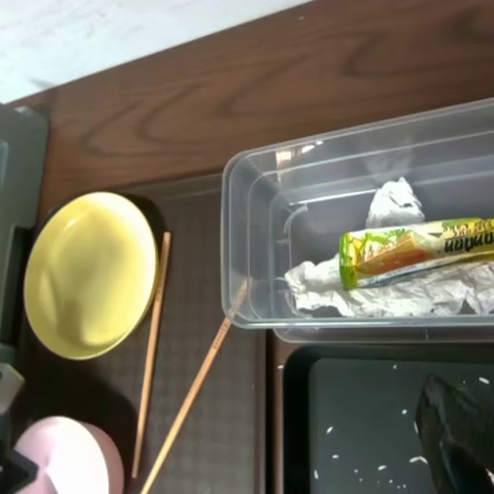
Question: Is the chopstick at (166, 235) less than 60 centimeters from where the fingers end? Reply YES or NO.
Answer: YES

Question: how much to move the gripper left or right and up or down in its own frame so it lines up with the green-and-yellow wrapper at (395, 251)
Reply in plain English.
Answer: The in-plane displacement from the gripper axis to the green-and-yellow wrapper at (395, 251) amounts to 15.0 centimeters right and 7.0 centimeters down.

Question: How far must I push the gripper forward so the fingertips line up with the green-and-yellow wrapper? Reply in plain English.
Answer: Projected onto the approach axis, the distance from the fingertips to the green-and-yellow wrapper comes to 22.7 centimeters.

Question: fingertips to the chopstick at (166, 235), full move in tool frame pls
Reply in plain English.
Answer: Measured from the fingertips in the gripper's frame, the chopstick at (166, 235) lies 2.9 centimeters left, 11.4 centimeters down and 36.0 centimeters forward.

